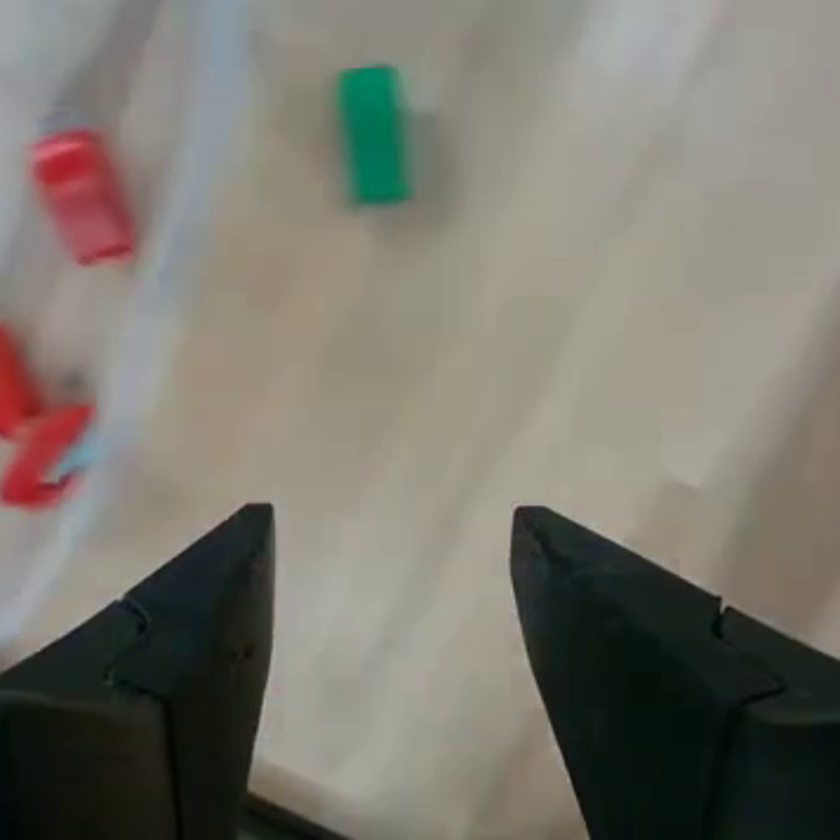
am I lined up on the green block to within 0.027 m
no
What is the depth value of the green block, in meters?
about 0.216 m
